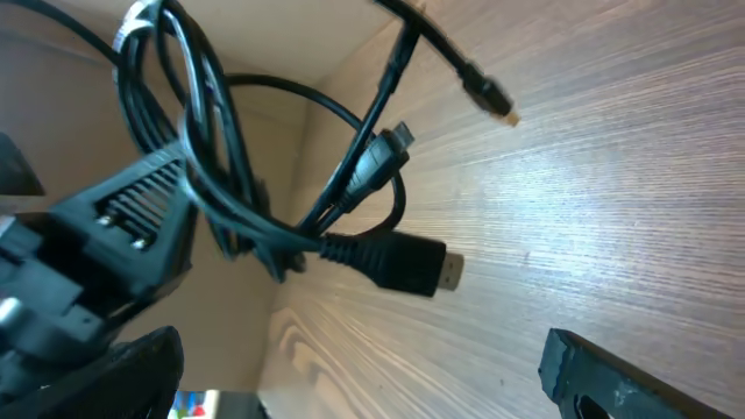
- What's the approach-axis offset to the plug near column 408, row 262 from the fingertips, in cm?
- 4.5 cm along the approach axis.
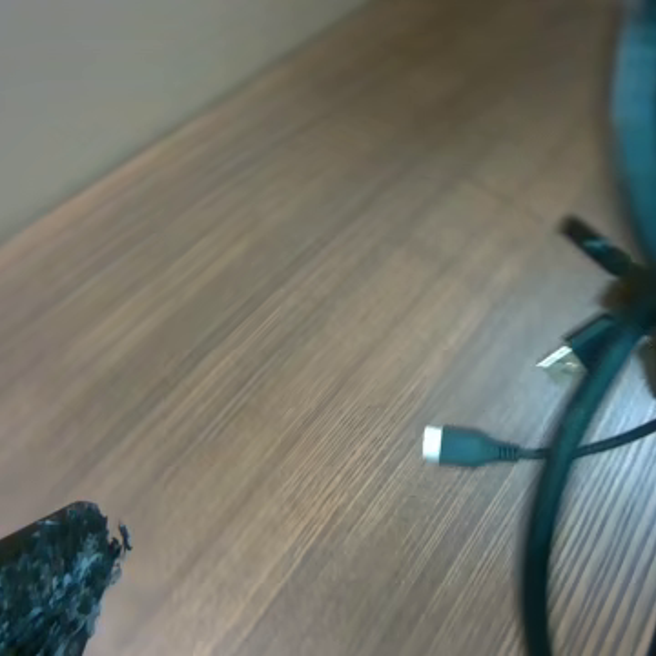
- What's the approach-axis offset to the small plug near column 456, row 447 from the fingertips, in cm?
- 26.4 cm along the approach axis.
